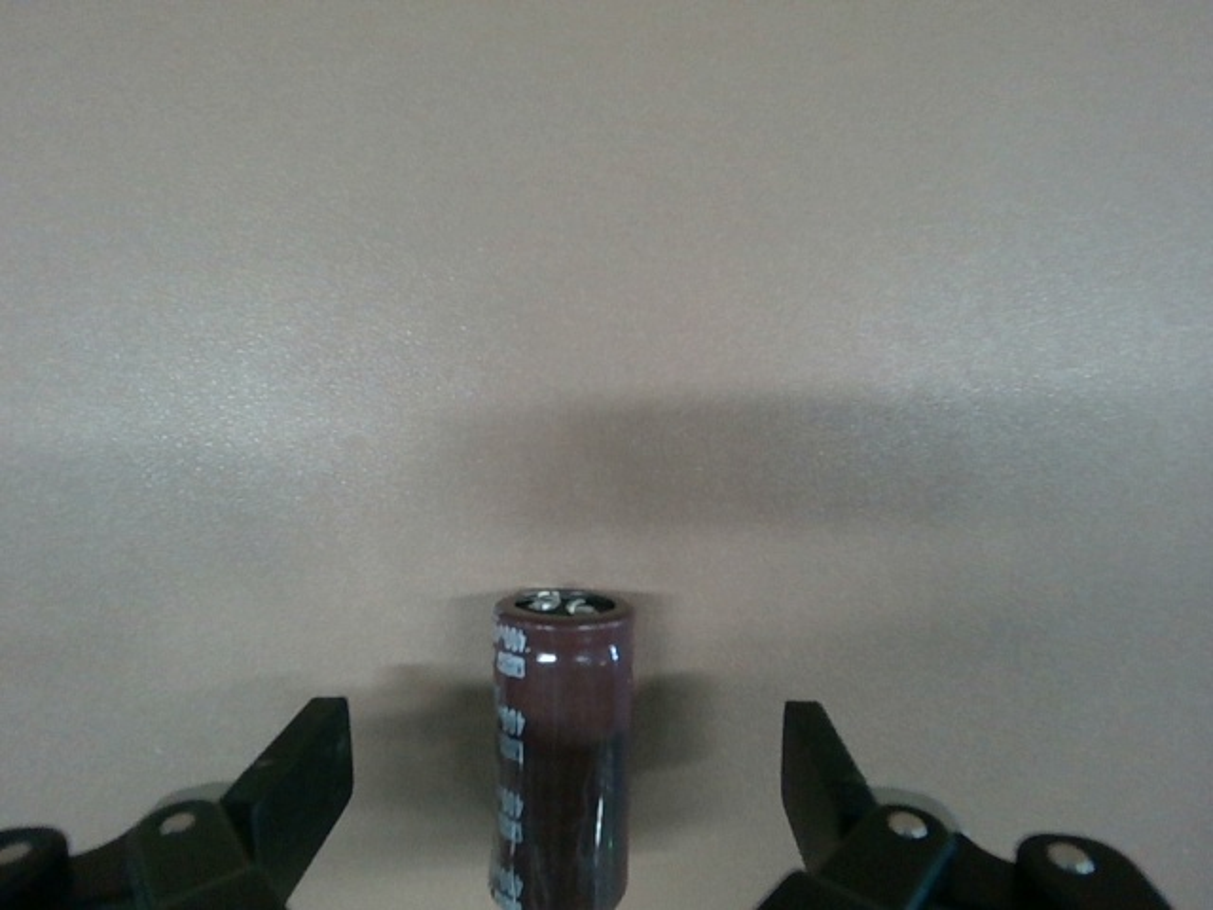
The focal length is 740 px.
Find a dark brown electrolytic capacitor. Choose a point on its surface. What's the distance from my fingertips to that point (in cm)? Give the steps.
Where the fingertips would meet: at (566, 740), depth ≈ 16.4 cm
Dark brown electrolytic capacitor: at (561, 757), depth ≈ 14.2 cm
Forward = object depth - fingertip depth = 14.2 - 16.4 = -2.2 cm
Right of the fingertips ≈ 0.0 cm
Down from the fingertips ≈ -0.5 cm
Distance = sqrt(forward^2 + right^2 + down^2) = sqrt((-2.2)^2 + 0.0^2 + (-0.5)^2) = 2.3 cm
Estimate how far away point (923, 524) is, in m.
0.173
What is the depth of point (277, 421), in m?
0.164
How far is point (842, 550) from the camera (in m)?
0.173
